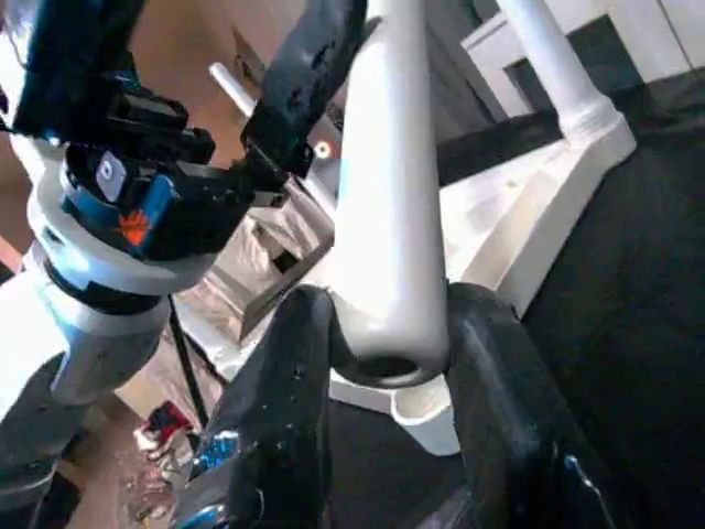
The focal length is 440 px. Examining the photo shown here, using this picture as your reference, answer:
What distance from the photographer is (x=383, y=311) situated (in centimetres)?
9.6

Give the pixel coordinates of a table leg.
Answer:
(391, 209)

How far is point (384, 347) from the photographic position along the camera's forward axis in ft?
0.311
